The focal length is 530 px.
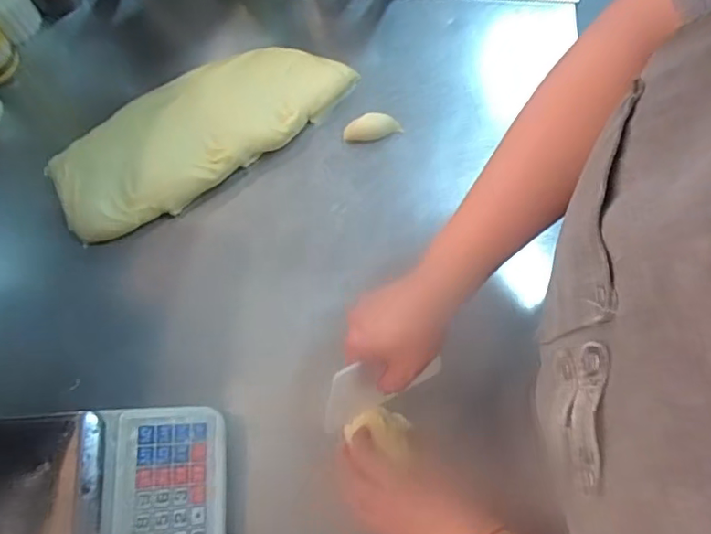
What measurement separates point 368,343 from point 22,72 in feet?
1.844

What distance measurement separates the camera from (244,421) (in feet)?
1.882

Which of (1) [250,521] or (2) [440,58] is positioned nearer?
(1) [250,521]

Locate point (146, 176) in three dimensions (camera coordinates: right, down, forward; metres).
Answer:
(-0.227, -0.098, 0.581)

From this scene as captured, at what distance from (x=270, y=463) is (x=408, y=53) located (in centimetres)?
52.9

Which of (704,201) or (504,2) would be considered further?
(504,2)

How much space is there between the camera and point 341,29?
70.9 cm

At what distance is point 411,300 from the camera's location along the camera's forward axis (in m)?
0.420

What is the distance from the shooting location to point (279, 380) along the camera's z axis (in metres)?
0.592

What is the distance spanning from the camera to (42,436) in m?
0.441

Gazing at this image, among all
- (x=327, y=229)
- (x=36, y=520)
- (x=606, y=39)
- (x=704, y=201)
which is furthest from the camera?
(x=327, y=229)

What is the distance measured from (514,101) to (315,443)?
1.567ft

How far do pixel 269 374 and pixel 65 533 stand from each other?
236mm

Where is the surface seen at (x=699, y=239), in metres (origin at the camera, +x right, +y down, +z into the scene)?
(0.113, -0.009, 0.176)

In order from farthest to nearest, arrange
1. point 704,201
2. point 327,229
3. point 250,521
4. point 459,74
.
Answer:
point 459,74 > point 327,229 > point 250,521 > point 704,201

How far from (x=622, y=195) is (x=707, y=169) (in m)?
0.050

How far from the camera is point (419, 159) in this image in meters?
0.648

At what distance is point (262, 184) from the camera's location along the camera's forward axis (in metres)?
0.627

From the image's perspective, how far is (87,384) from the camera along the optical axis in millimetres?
545

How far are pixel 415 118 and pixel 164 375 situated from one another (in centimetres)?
41.9

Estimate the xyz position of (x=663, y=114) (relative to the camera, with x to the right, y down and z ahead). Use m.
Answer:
(0.137, -0.068, 0.237)

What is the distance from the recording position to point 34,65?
66.9 cm

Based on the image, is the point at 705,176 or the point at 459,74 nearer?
the point at 705,176
